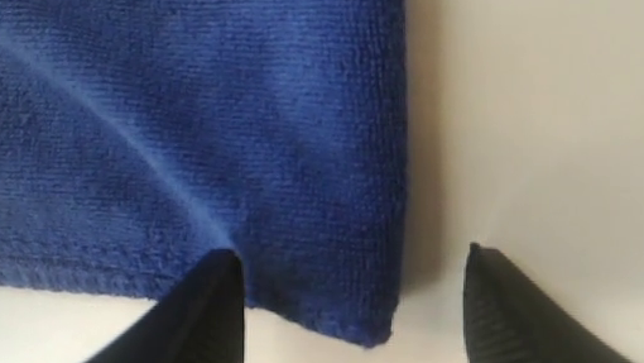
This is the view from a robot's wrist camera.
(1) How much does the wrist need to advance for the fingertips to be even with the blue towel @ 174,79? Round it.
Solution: around 0.02 meters
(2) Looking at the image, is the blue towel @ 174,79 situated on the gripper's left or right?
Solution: left
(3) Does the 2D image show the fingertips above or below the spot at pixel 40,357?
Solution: above
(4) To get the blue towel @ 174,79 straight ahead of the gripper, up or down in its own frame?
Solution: up
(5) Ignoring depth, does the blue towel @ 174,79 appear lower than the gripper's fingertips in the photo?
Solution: no
